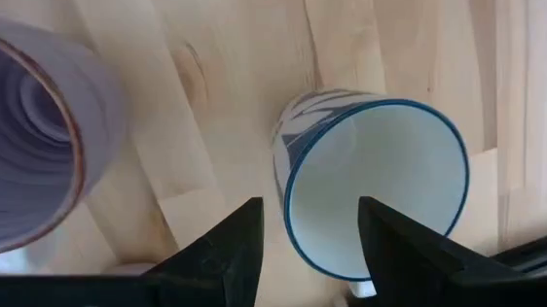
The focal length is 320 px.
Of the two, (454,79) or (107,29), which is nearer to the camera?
(107,29)

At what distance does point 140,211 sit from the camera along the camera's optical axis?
223mm

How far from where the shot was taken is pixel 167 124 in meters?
0.210

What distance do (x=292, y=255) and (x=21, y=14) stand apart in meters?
0.235

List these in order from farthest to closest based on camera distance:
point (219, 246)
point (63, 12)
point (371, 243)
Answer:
point (63, 12) > point (371, 243) > point (219, 246)

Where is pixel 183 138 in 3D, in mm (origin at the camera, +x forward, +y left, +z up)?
(214, 60, 10)

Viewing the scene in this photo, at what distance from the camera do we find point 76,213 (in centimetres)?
21.7

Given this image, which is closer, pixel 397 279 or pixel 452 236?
pixel 397 279

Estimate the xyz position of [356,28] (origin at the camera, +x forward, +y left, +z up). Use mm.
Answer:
(210, -57, 85)

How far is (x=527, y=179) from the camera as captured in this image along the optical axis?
0.266 meters

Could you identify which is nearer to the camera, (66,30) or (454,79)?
(66,30)

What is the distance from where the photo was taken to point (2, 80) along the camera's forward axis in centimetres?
17.8

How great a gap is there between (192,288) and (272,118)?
181mm

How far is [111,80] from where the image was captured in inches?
7.24

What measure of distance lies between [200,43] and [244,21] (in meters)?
0.031

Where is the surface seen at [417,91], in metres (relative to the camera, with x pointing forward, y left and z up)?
(0.229, -0.107, 0.046)

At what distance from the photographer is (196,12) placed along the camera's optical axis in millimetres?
193

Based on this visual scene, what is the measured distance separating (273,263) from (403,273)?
0.627ft

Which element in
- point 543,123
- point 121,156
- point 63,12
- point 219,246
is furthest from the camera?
point 543,123

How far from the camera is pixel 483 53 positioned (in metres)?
0.228

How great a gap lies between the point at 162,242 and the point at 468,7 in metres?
0.279

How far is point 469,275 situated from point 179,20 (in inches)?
7.69

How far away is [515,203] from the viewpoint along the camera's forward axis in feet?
0.892
